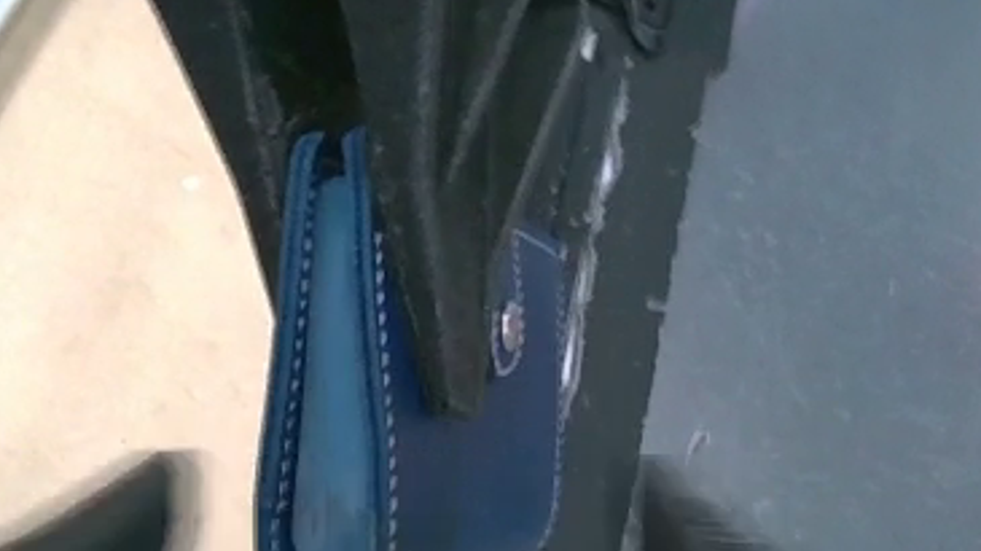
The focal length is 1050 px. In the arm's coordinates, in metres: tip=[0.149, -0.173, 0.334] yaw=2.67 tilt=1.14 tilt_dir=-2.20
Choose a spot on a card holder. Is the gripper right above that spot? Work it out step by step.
Card holder: pixel (388, 501)
Going straight down, the gripper lands at: (403, 479)
Offset right in the image ≈ -0.003 m
Offset up in the image ≈ -0.004 m
Image right, in the arm's axes = (cos(yaw), sin(yaw)) = (cos(2.67), sin(2.67)) = (-0.891, 0.454)
Image up, in the arm's axes = (-sin(yaw), cos(yaw)) = (-0.454, -0.891)
Move = offset right × image right + offset up × image up = -0.003 × (-0.891, 0.454) + (-0.004) × (-0.454, -0.891) = (0.004, 0.002) m
Goal = tip + move = (0.149, -0.173) + (0.004, 0.002) = (0.153, -0.171) m
Distance to move = √(0.004² + 0.002²) = 0.004 m
Lined up (within 0.02 m)? 0.004 < 0.02, so yes
